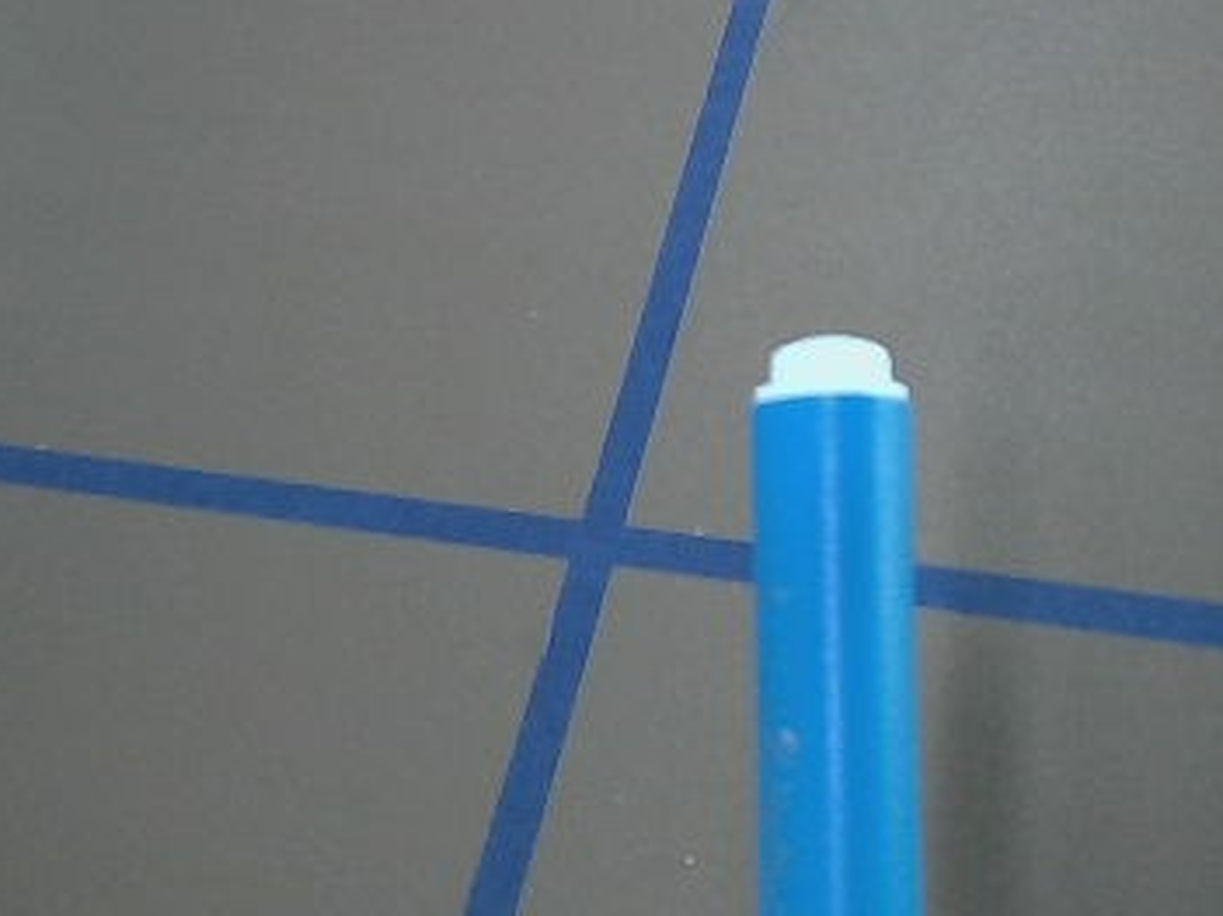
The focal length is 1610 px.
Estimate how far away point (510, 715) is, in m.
0.340
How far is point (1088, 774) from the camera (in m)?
0.318
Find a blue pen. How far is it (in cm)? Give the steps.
Pixel: (831, 419)
Endpoints: (761, 766), (918, 763)
Span in the image = √((918 − 761)² + (766 − 763)²) = 157 px
True span ≈ 1.4 cm
Depth = focal length × true span ÷ span in the image = 1610 × 1.4 ÷ 157 = 14.4 cm
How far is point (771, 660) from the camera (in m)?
0.151
